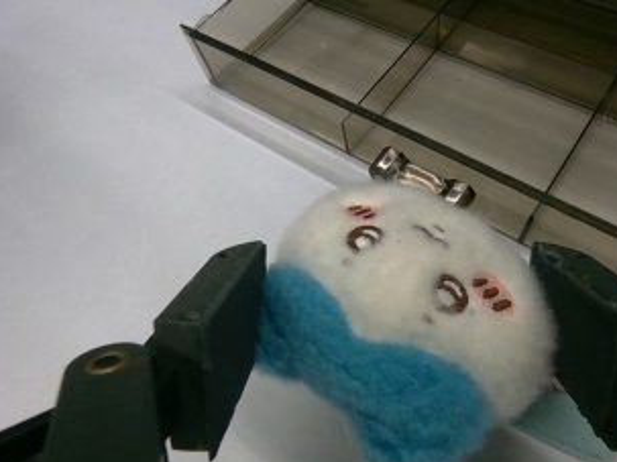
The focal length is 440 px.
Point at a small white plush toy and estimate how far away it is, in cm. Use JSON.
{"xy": [408, 306], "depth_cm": 7.0}
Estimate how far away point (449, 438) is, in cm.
6.8
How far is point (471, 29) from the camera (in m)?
0.196
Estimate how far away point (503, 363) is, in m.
0.069
